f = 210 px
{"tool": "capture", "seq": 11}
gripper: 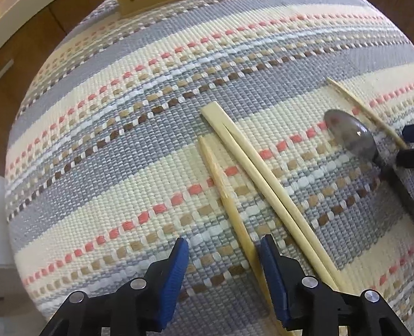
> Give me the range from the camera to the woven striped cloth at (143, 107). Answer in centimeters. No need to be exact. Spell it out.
sixteen centimetres
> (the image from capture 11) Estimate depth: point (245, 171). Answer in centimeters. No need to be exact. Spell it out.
fourteen centimetres
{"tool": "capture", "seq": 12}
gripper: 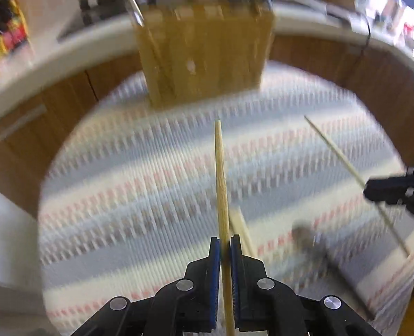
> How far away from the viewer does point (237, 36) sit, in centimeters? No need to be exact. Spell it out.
twenty-four centimetres
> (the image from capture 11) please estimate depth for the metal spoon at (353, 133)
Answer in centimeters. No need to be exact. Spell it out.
thirteen centimetres
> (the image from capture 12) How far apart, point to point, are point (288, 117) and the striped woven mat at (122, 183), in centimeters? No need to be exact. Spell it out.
twenty-six centimetres
